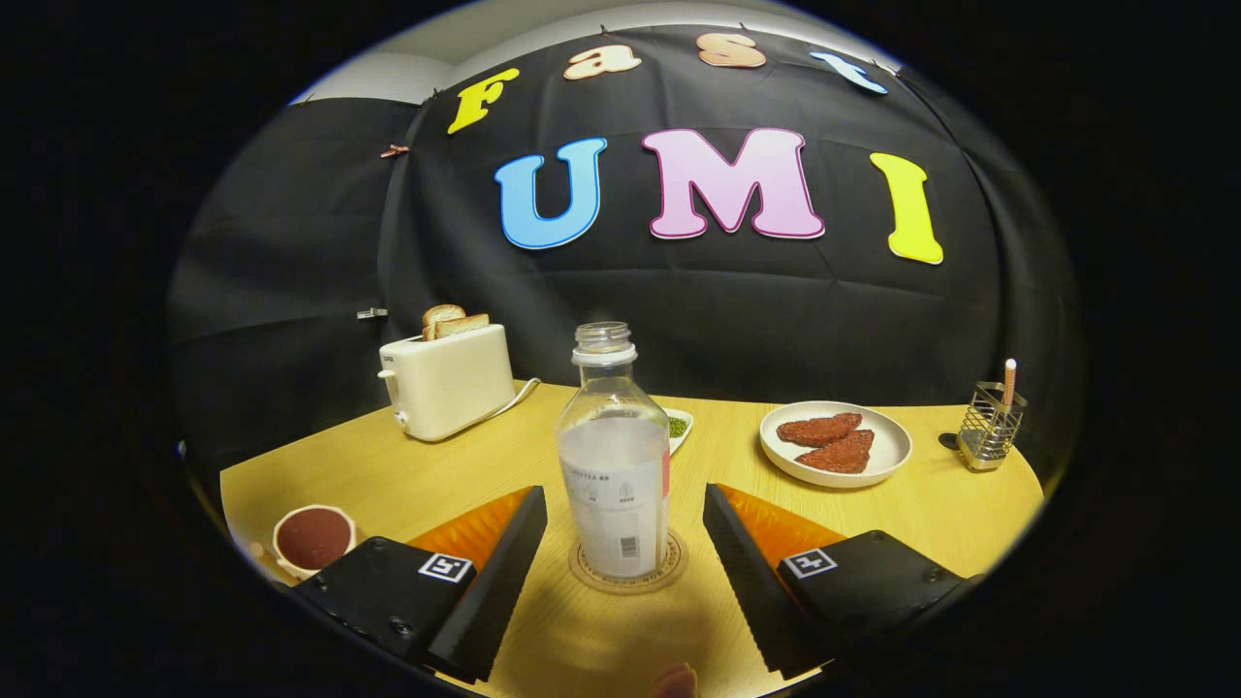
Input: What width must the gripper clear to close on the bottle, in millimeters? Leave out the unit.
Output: 51
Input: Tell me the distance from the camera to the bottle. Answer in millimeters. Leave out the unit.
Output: 128
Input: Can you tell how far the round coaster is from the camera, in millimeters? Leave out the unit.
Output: 154
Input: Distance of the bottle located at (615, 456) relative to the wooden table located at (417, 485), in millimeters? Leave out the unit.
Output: 325
